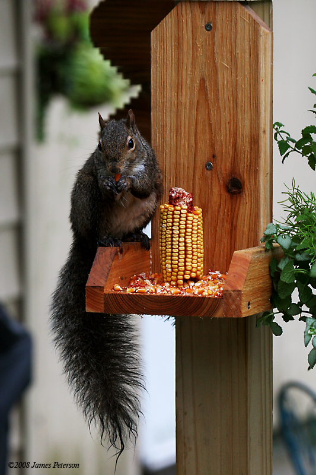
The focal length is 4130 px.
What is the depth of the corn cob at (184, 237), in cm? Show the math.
Edges: (181, 188), (180, 287)
Actual size ≈ 11.4 cm
Size in pixels = √((181 − 180)² + (287 − 188)²) = 99 px
Distance = focal length × actual size ÷ size in pixels = 4130 × 11.4 ÷ 99 = 475.6 cm
